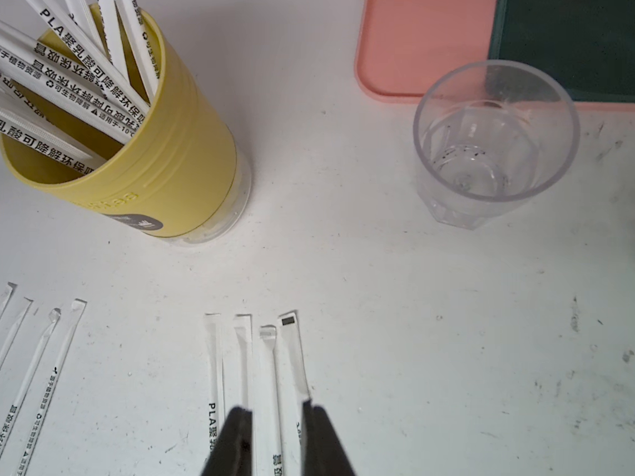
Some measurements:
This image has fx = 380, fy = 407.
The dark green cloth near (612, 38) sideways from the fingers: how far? right: 0.261 m
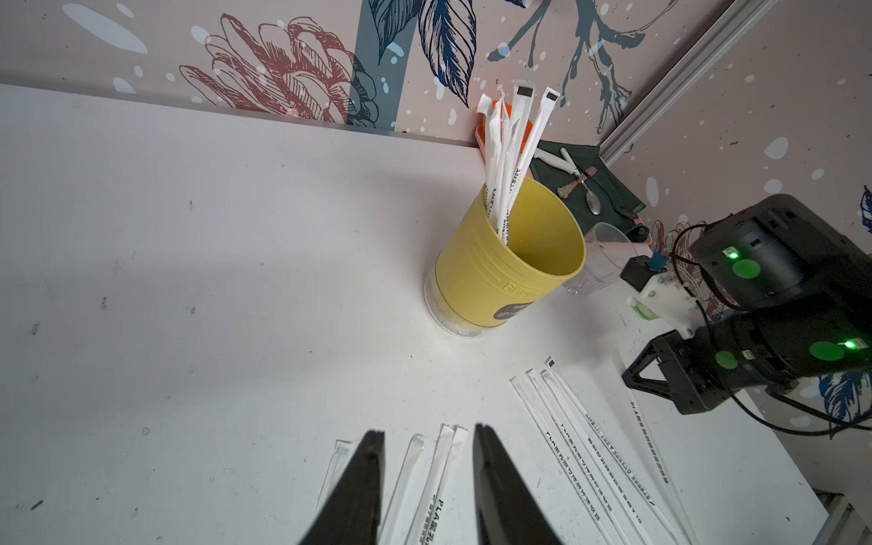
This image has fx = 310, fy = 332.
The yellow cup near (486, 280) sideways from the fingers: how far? right: 0.051 m
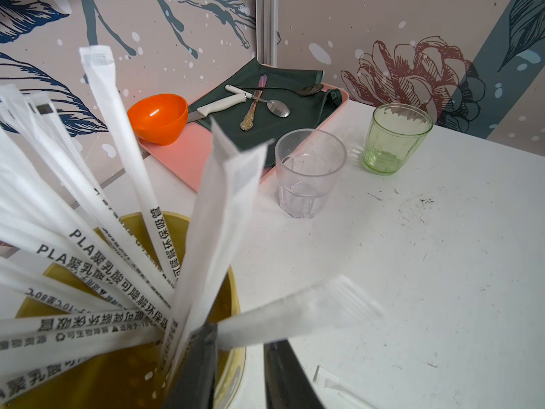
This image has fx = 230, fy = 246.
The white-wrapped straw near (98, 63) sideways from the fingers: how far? left: 0.069 m
